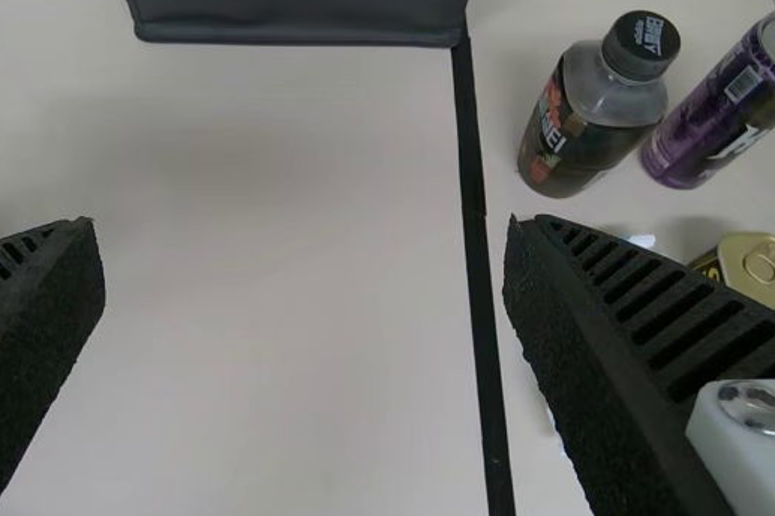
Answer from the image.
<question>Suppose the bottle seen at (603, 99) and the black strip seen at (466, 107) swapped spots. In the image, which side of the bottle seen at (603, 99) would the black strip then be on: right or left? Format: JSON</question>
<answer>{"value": "right"}</answer>
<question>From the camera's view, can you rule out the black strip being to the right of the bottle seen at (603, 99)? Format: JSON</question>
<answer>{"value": "yes"}</answer>
